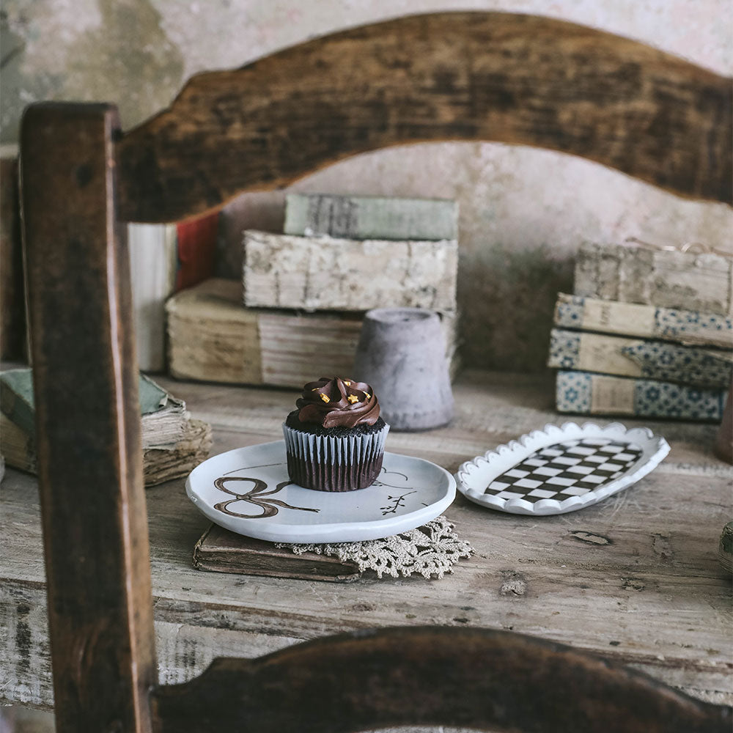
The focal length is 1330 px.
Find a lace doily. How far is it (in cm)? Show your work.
Pixel: (399, 550)
Endpoints: (278, 546), (473, 549)
Size in pixels = √((473 - 278)² + (549 - 546)²) = 195 px
True size ≈ 11.8 cm
Distance from the camera = focal length · true size / size in pixels = 1330 · 11.8 / 195 = 80.5 cm
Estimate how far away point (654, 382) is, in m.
1.067
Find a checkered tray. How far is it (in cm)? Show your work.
Pixel: (561, 468)
Endpoints: (459, 488), (668, 447)
Size in pixels = √((668 - 459)² + (488 - 447)²) = 213 px
True size ≈ 15.1 cm
Distance from the camera = focal length · true size / size in pixels = 1330 · 15.1 / 213 = 94.3 cm
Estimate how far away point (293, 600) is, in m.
0.767
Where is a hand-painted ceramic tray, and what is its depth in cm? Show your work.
Pixel: (308, 511)
Endpoints: (188, 493), (449, 502)
Size in pixels = √((449 - 188)² + (502 - 493)²) = 261 px
True size ≈ 16.7 cm
Distance from the camera = focal length · true size / size in pixels = 1330 · 16.7 / 261 = 85.1 cm
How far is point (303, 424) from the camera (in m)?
0.867
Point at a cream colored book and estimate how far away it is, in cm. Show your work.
Pixel: (261, 339)
Endpoints: (168, 333), (454, 350)
Size in pixels = √((454 - 168)² + (350 - 333)²) = 287 px
True size ≈ 24.6 cm
Distance from the camera = focal length · true size / size in pixels = 1330 · 24.6 / 287 = 114.0 cm
